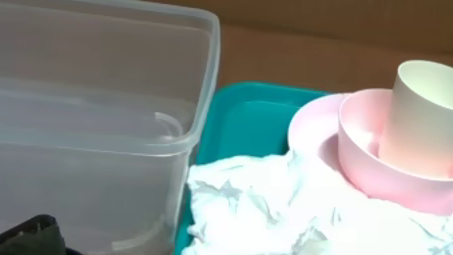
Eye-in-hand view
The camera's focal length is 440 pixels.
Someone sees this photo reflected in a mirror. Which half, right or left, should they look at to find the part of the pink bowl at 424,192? left
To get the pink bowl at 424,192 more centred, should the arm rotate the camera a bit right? yes
